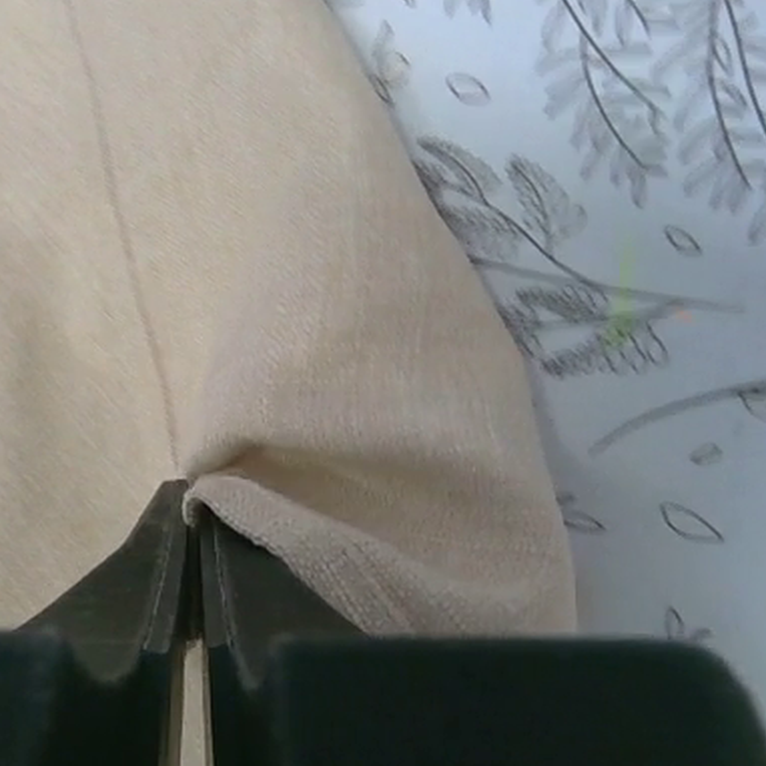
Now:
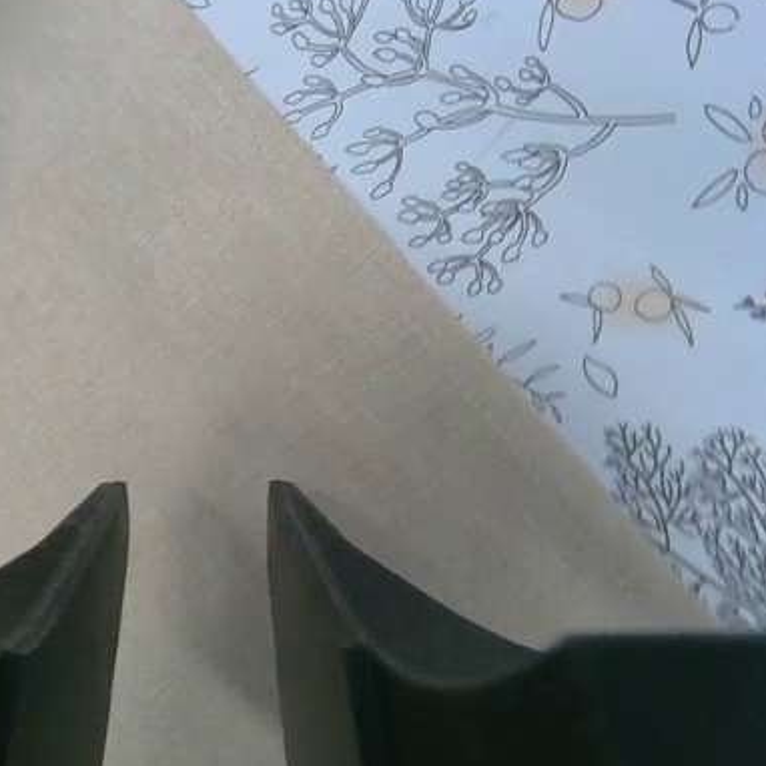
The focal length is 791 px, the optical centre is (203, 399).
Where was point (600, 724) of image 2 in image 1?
on the gripper
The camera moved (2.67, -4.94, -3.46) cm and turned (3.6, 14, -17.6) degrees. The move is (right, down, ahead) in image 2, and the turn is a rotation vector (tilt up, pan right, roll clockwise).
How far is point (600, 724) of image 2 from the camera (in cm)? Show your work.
Same point in image 1: it moves with the camera, so can't triangulate
Estimated depth ≈ 3.1 cm
